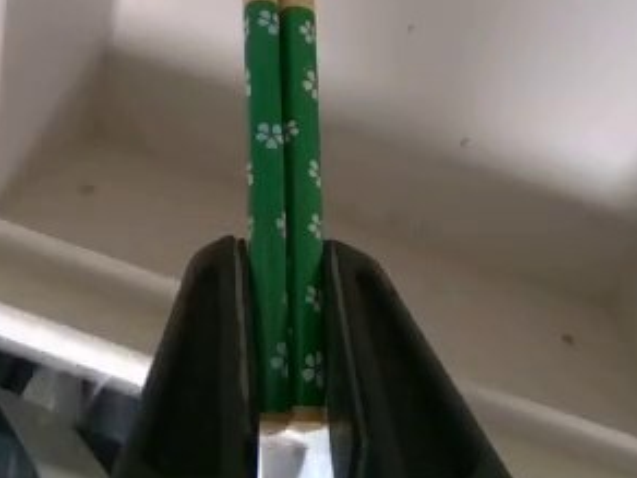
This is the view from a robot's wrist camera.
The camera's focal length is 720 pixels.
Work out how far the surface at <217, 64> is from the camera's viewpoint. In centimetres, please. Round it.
41 centimetres
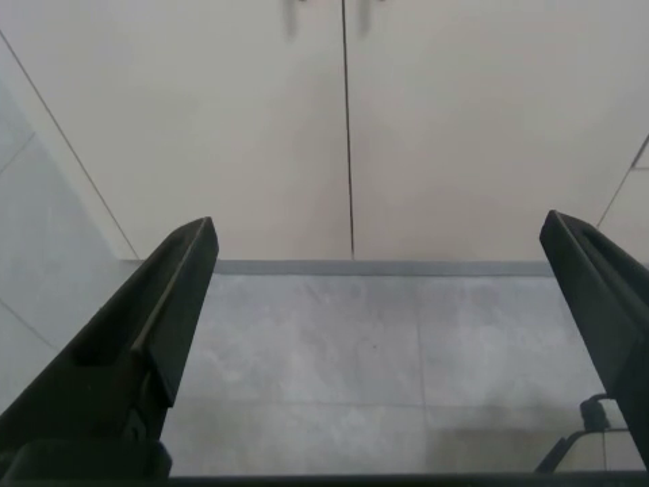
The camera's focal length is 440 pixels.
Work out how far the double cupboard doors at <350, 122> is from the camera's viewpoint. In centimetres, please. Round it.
58 centimetres
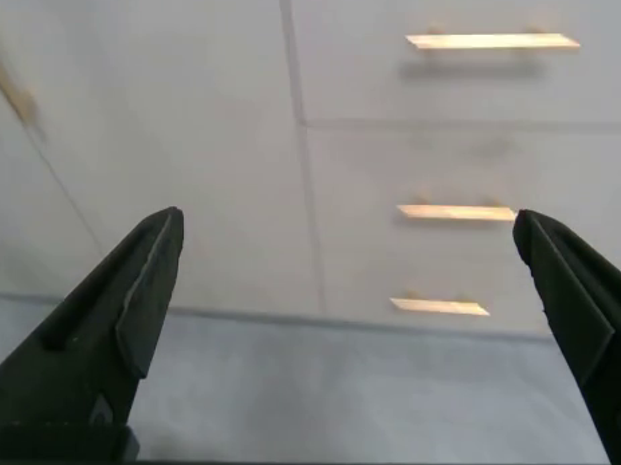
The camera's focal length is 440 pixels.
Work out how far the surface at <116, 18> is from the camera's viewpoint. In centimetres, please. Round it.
49 centimetres
